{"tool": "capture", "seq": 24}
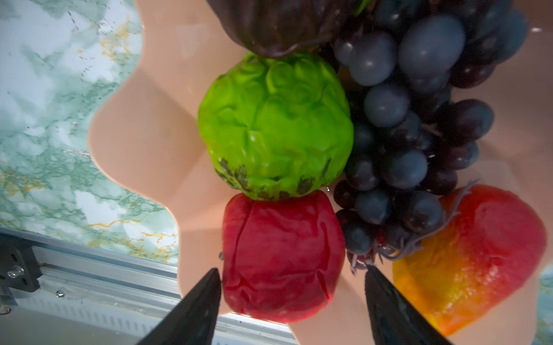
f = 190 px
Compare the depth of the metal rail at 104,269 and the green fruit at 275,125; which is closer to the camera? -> The green fruit.
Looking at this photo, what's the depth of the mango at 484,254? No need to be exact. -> 8 centimetres.
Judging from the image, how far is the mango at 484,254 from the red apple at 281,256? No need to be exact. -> 9 centimetres.
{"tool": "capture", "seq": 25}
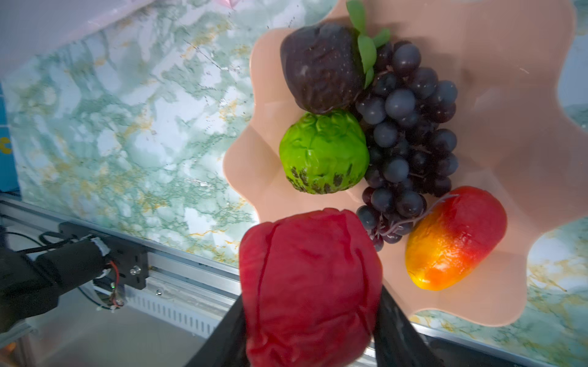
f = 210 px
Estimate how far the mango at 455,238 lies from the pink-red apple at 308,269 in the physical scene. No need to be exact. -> 11 centimetres.
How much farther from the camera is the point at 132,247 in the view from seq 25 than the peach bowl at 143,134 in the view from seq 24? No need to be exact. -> 22 centimetres.
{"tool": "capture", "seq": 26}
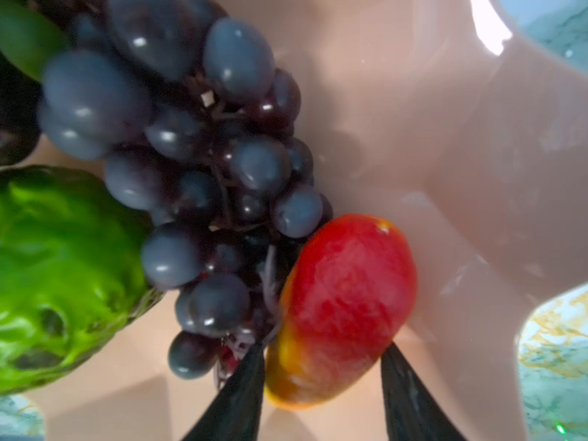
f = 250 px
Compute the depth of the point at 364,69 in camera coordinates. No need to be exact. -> 8 centimetres.
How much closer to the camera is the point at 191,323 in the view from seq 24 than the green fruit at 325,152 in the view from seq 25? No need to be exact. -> 8 centimetres.
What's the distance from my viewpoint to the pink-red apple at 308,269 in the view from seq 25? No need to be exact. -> 8 centimetres.
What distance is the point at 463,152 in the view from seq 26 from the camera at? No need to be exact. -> 7 centimetres.
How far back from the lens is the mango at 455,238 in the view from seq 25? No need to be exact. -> 13 centimetres.
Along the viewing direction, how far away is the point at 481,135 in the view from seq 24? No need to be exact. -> 9 centimetres.
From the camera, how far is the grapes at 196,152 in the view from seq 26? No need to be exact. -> 7 centimetres.
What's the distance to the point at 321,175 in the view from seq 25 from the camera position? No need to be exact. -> 15 centimetres.
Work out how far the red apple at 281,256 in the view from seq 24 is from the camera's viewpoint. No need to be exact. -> 8 centimetres.
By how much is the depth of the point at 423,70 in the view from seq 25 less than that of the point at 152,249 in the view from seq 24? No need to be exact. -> 7 centimetres.
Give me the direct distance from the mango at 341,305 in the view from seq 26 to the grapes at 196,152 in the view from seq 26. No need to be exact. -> 6 centimetres.
